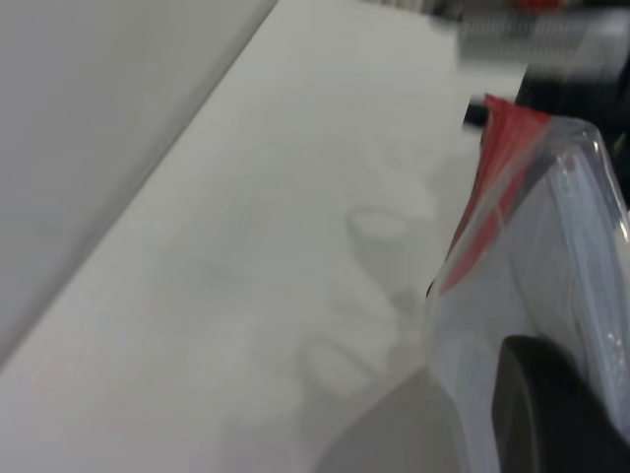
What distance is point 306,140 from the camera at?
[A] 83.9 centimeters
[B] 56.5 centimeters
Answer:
[B] 56.5 centimeters
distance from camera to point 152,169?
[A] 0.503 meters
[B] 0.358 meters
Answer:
[A] 0.503 meters
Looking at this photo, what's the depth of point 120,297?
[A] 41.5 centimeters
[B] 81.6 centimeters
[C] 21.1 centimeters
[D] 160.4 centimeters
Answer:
[A] 41.5 centimeters
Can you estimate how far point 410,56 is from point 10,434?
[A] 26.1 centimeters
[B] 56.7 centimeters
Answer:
[B] 56.7 centimeters
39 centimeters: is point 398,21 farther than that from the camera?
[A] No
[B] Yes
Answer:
[B] Yes
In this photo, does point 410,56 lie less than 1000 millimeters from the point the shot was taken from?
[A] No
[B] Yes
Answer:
[B] Yes
